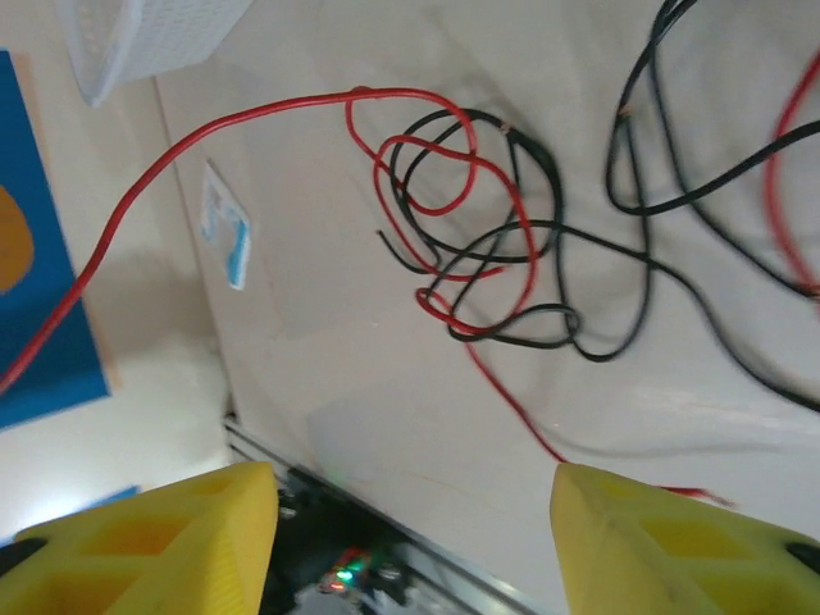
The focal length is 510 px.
Question: camera to the white basket seen at <121, 41> distance pls
(in cm)
Answer: 29.7

Question: Give me the side offset to the white basket seen at <121, 41>, measured from the fingertips. (in cm)
Answer: 17.5 to the left

